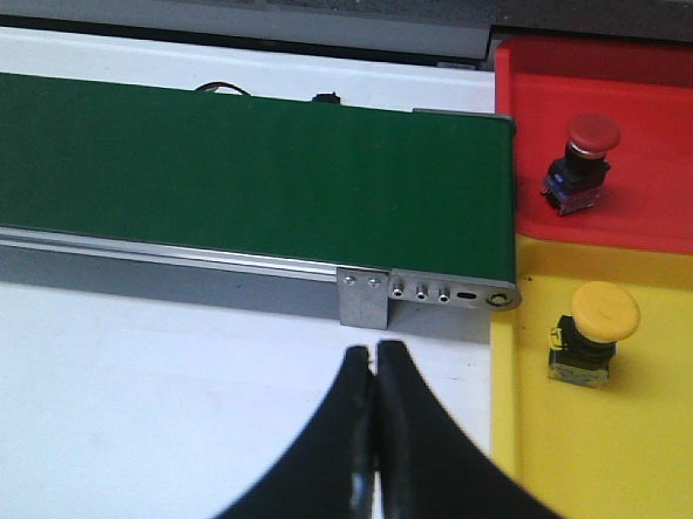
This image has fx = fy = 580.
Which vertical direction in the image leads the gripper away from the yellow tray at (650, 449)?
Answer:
up
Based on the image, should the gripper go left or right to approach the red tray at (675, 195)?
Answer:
right
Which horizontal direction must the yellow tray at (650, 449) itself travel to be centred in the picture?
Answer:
left
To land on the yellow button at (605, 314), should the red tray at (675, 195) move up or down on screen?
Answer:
down
